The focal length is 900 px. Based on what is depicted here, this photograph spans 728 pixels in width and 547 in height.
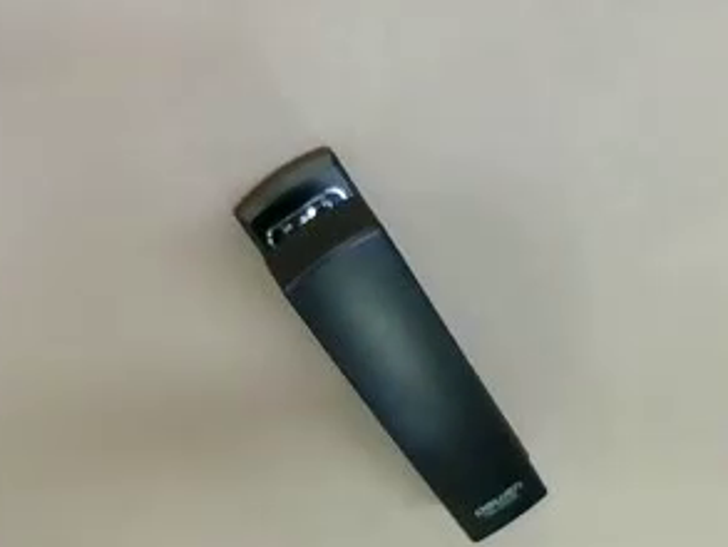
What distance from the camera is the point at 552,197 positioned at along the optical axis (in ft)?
0.886

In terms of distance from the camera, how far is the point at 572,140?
10.51 inches

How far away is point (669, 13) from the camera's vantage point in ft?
0.861

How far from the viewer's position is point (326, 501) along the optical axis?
0.282 m

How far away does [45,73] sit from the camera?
0.237 meters

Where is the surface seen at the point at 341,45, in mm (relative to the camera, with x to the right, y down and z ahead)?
(-7, -64, 249)

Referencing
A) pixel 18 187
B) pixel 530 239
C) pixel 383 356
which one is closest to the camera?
pixel 383 356

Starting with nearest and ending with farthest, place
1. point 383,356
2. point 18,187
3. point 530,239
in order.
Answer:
1. point 383,356
2. point 18,187
3. point 530,239

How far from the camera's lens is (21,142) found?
9.44 inches

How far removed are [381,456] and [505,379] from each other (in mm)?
47

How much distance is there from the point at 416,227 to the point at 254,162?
2.01 inches

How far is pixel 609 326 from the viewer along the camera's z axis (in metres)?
0.284

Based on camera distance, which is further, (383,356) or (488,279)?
(488,279)

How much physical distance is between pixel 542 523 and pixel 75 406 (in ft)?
0.528

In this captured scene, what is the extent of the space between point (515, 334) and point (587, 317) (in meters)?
0.025

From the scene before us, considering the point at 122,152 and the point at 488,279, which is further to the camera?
the point at 488,279

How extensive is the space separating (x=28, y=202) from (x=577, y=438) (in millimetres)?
189

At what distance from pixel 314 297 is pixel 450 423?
0.053 m

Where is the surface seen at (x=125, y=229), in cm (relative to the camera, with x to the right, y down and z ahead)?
(-6.8, -1.3, 25.1)

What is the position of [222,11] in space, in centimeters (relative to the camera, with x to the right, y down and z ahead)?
(-3.9, -7.3, 24.1)

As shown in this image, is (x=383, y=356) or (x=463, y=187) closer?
(x=383, y=356)

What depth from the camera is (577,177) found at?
0.270 m

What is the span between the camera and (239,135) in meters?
0.250
